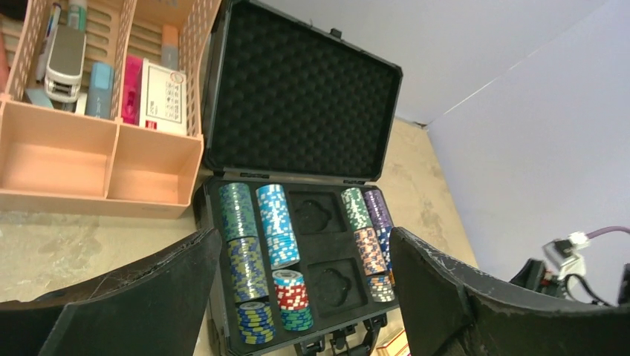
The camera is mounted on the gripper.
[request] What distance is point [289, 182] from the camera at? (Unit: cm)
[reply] ~46.0 cm
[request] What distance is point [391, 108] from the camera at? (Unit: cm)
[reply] ~57.6 cm
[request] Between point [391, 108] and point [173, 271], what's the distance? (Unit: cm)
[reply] ~53.1 cm
